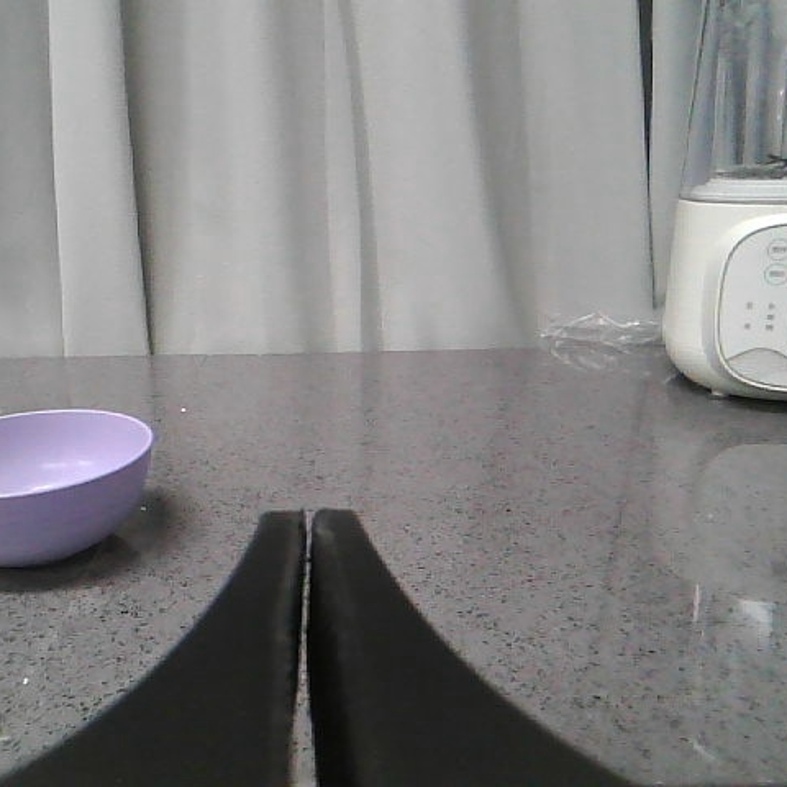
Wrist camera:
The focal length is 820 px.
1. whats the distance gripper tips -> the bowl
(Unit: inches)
~16.4 inches
